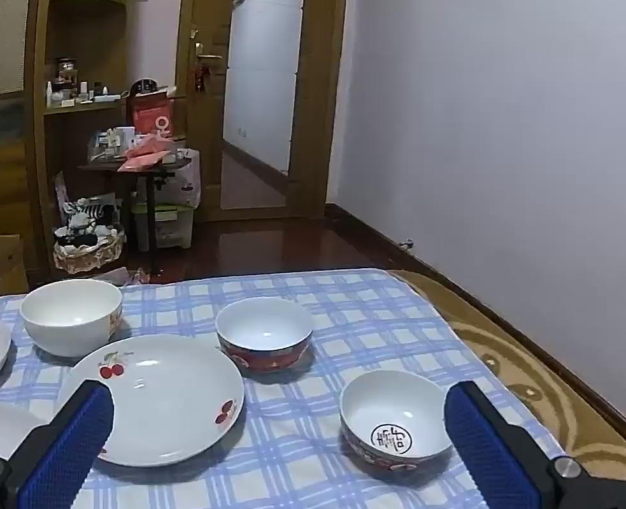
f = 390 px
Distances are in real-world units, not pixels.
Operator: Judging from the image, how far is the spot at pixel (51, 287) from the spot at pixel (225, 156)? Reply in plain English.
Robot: About 1762 mm.
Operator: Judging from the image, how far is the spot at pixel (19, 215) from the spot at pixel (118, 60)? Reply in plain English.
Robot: About 750 mm.
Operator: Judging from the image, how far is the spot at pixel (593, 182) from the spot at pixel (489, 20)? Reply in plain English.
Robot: About 727 mm.
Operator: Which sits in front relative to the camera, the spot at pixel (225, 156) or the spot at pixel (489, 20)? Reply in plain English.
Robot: The spot at pixel (489, 20).
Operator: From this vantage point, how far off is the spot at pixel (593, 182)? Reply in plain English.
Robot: Its depth is about 956 mm.
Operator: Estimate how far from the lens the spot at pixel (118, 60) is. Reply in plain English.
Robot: 1349 mm.
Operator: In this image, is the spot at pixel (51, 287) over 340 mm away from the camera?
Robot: yes
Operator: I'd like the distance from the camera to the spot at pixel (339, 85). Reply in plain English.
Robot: Close to 2177 mm.
